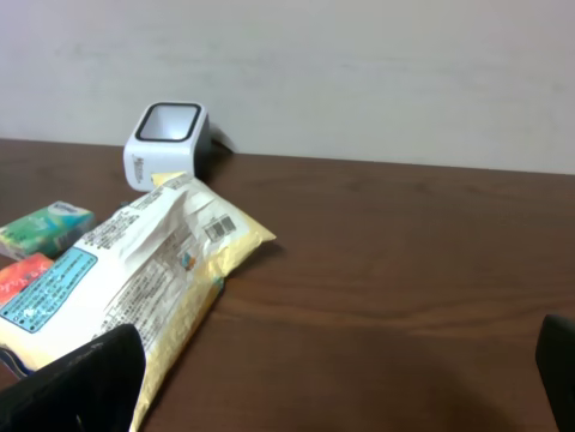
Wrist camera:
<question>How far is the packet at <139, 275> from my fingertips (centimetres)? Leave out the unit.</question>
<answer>22.4</answer>
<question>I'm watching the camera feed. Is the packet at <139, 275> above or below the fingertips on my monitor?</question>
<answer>above</answer>
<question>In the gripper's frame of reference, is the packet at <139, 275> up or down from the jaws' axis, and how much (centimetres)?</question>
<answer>down: 8.1</answer>
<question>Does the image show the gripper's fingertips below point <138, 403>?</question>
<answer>no</answer>
